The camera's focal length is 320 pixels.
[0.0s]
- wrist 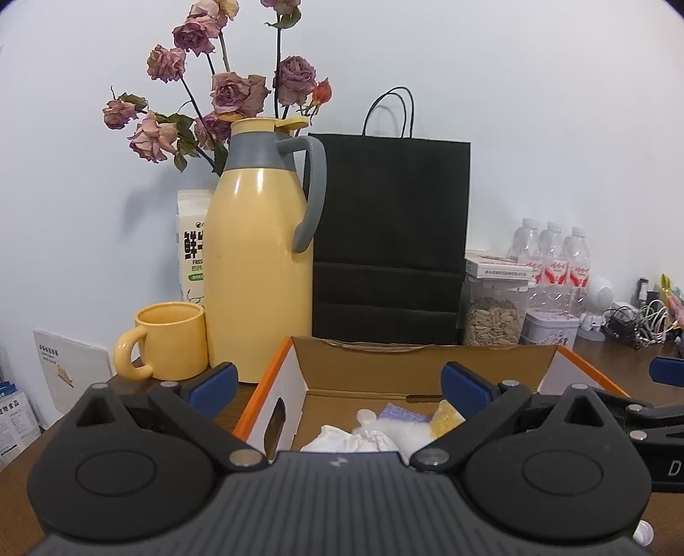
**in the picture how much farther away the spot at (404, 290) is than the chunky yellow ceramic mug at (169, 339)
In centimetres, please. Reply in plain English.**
14.2 cm farther.

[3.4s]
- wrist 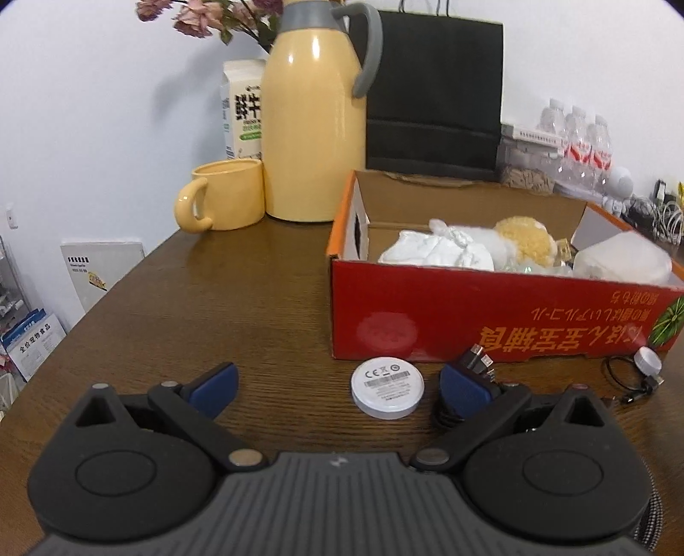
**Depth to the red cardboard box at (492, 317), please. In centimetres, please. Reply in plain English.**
Depth: 16.5 cm.

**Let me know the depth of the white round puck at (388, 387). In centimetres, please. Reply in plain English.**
16.6 cm, roughly.

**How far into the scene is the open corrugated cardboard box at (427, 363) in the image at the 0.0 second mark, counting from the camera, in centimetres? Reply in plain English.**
That's 33.1 cm.

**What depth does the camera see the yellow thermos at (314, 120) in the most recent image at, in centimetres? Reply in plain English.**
Depth: 33.2 cm.

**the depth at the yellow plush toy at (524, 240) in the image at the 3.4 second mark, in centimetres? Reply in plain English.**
It's 22.2 cm away.

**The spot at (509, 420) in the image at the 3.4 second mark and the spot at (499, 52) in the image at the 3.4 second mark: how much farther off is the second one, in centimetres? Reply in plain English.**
Around 28.1 cm deeper.

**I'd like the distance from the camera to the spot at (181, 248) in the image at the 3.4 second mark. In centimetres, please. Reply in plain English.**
Its depth is about 34.6 cm.

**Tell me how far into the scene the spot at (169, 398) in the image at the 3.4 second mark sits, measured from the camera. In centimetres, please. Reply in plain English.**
Close to 8.1 cm.

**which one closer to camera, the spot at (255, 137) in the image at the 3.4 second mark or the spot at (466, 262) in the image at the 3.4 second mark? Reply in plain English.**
The closer one is the spot at (466, 262) in the image at the 3.4 second mark.

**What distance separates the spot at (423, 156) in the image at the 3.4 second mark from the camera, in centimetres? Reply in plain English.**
47.3 cm, roughly.

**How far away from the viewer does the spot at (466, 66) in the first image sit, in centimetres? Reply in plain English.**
The depth is 48.5 cm.

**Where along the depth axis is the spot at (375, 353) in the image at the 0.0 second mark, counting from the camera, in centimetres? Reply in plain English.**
33.1 cm.

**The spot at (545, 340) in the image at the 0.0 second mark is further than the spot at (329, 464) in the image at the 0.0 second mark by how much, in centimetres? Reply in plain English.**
Around 39.0 cm, I think.

